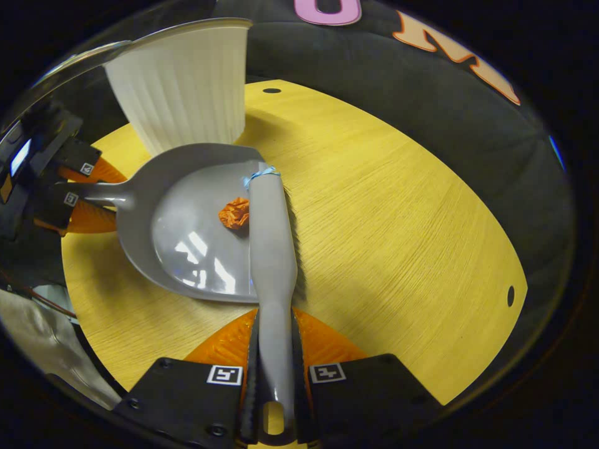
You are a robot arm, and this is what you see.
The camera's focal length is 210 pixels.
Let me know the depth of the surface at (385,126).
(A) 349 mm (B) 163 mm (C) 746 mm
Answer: A
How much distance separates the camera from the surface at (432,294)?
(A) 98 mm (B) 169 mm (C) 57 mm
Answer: B
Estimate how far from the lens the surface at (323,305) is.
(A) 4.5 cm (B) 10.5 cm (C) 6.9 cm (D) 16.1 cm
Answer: D
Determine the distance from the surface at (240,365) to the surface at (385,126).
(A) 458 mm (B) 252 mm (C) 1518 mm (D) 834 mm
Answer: A
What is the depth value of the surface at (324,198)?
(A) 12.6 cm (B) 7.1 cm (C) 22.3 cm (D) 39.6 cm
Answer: C
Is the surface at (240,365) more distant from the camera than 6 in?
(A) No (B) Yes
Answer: A
